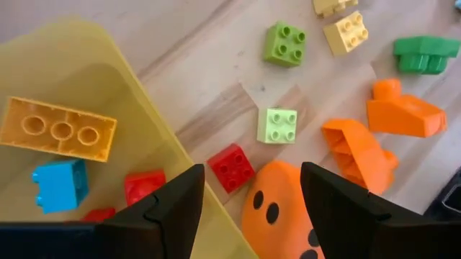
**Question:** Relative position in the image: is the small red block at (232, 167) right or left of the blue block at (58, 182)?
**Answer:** Right.

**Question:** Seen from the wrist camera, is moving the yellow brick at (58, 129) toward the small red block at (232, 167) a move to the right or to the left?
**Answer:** Right.

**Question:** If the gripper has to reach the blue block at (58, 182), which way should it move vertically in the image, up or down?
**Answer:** Down.

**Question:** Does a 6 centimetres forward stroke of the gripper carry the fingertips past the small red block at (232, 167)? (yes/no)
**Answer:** No.

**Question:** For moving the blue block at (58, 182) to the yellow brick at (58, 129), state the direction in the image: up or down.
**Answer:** Up.

